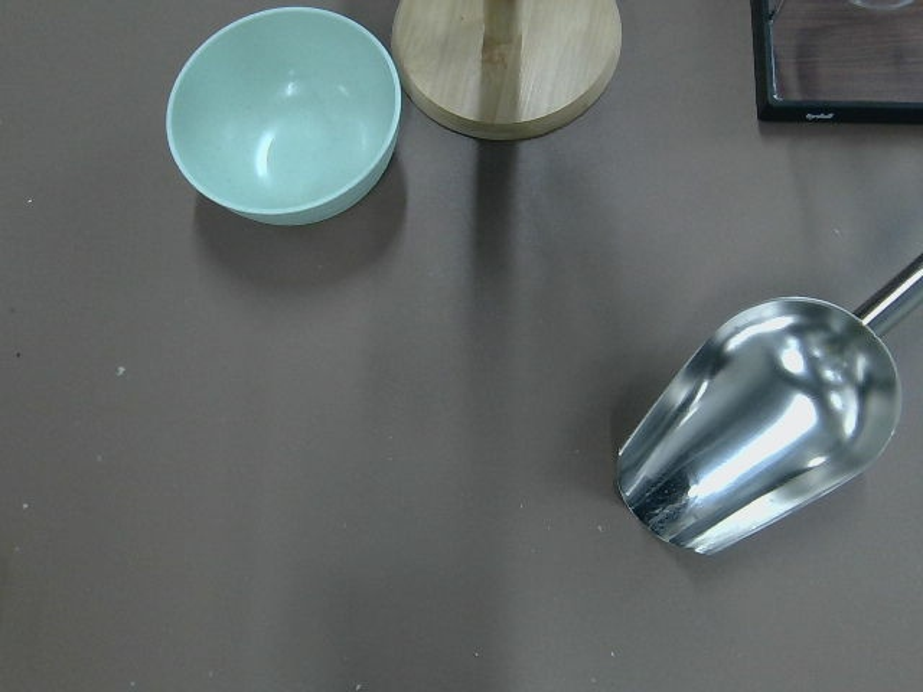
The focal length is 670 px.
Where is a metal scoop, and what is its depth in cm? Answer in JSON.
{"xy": [783, 407], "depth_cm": 35.3}
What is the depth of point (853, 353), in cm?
34.1
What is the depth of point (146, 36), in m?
0.463
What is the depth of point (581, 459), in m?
0.373
